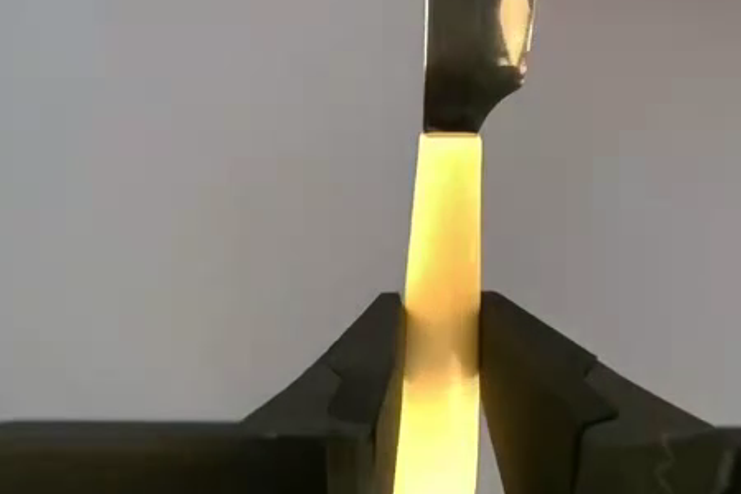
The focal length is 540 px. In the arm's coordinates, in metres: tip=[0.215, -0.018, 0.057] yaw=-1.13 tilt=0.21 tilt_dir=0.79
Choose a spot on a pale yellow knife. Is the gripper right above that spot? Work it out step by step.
Pale yellow knife: pixel (443, 275)
Spot straight below the gripper: (436, 314)
Gap right in the picture ≈ 0.001 m
Gap up in the picture ≈ 0.011 m
Picture right, in the arm's axes = (cos(yaw), sin(yaw)) = (cos(-1.13), sin(-1.13)) = (0.427, -0.904)
Picture up, in the arm's axes = (-sin(yaw), cos(yaw)) = (0.904, 0.427)
Move = gap right · picture right + gap up · picture up = 0.001 · (0.427, -0.904) + 0.011 · (0.904, 0.427) = (0.010, 0.004) m
Goal = tip + move = (0.215, -0.018) + (0.010, 0.004) = (0.225, -0.014) m
Length of the move = √(0.010² + 0.004²) = 0.011 m
Lined up (within 0.02 m)? 0.011 < 0.02, so yes
